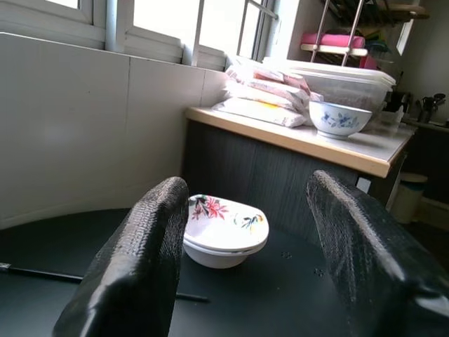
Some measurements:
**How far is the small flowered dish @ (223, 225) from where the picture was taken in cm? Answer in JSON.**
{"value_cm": 45.2}

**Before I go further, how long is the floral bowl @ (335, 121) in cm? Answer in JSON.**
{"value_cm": 9.8}

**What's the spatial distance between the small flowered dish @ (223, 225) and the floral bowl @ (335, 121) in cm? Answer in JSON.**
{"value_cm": 28.0}

